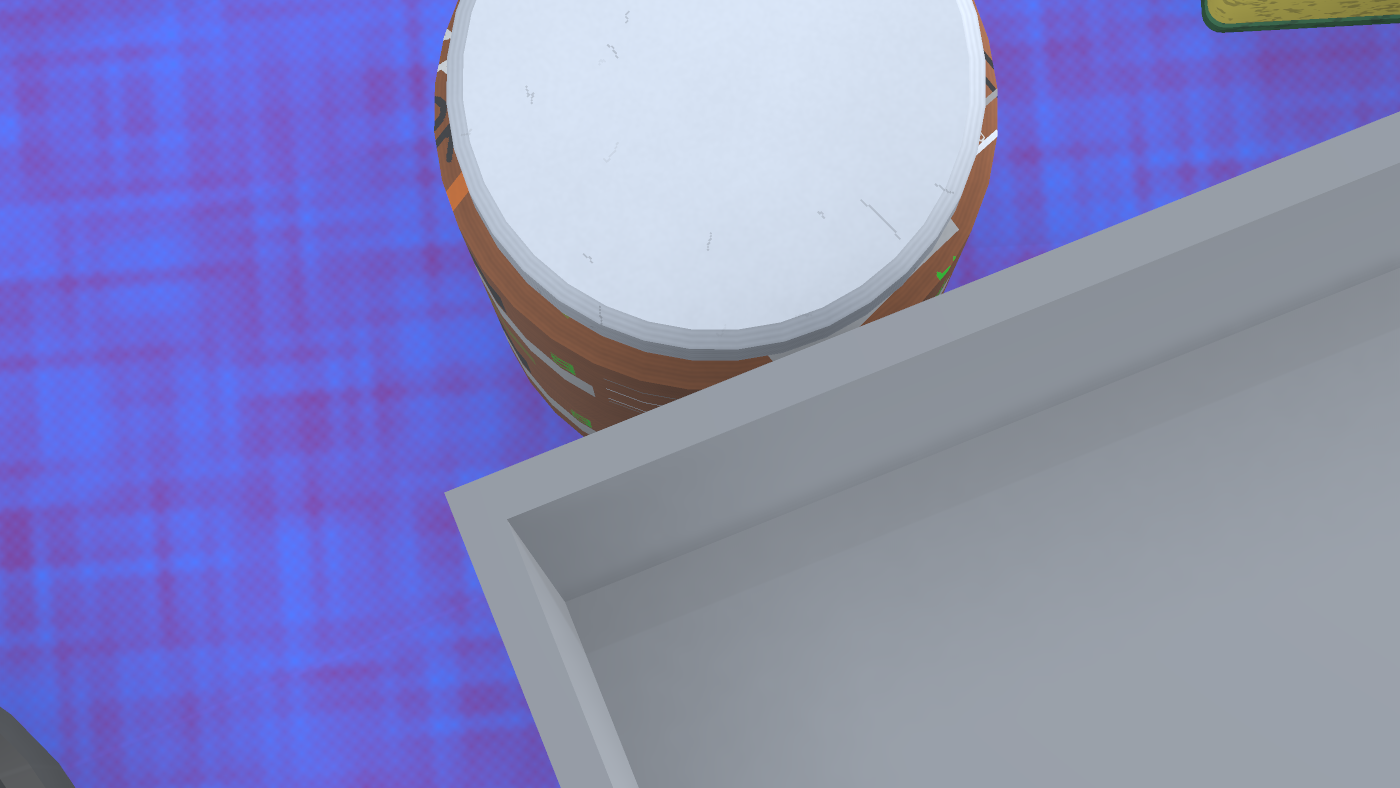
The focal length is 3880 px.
### The point at (907,733): less than 100 cm from camera? Return JSON.
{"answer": true}

### The jar seen at (706,179): less than 70 cm from camera? Return JSON.
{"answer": true}

### The point at (519,273): less than 20 cm from camera? Return JSON.
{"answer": false}

### The point at (1243,650): less than 100 cm from camera? Return JSON.
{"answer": true}

### The point at (955,102): less than 90 cm from camera? Return JSON.
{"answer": true}

### The point at (1036,102): less than 30 cm from camera? Return JSON.
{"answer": false}

### How far back from the lens is the point at (581,310)? (in cm) Roughly is fine. Return JSON.
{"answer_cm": 44}

